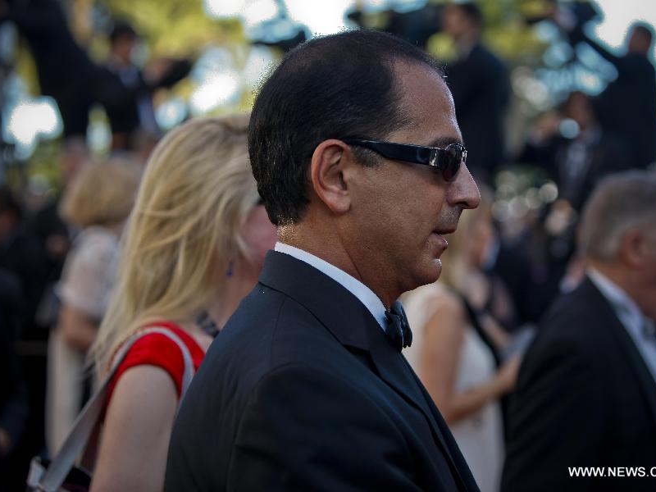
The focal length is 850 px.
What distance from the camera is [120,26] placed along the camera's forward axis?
8330mm

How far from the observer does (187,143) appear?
2.62 meters

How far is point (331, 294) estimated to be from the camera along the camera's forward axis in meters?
1.61

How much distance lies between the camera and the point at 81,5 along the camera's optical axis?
57.6 ft

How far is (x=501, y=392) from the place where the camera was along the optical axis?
4116 mm

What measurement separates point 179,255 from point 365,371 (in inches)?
45.9

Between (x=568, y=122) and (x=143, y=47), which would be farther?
(x=143, y=47)

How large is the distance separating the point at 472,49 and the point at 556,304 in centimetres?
466

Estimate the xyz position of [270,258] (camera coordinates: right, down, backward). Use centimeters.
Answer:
(-12, 3, -171)

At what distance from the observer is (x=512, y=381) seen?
161 inches

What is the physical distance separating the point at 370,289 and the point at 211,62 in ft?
60.6

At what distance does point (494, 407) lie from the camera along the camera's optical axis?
448cm

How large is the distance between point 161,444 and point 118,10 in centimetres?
1885

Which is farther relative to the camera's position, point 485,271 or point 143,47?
point 143,47

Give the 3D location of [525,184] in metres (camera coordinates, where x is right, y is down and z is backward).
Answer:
(4.73, -1.47, -20.45)

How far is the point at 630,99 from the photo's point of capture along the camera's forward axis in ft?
24.7

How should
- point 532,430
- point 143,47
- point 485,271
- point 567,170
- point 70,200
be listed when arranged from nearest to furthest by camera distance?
point 532,430 < point 70,200 < point 485,271 < point 567,170 < point 143,47

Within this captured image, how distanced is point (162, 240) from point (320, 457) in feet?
4.44

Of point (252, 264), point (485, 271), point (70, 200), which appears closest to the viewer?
point (252, 264)

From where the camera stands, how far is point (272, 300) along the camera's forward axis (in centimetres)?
161

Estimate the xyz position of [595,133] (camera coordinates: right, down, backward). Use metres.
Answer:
(2.56, -1.08, -8.14)

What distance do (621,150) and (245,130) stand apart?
566cm

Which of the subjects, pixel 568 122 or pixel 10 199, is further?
pixel 568 122
